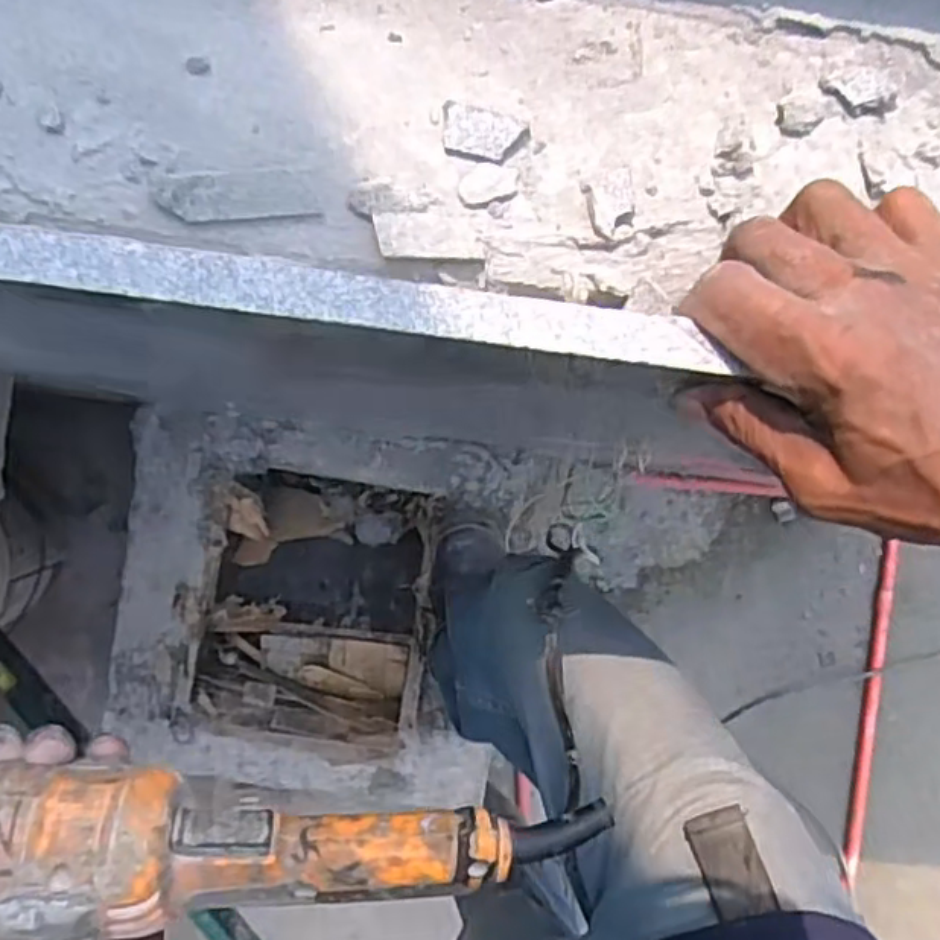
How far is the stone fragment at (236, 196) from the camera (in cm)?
34.2
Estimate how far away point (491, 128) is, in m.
0.345
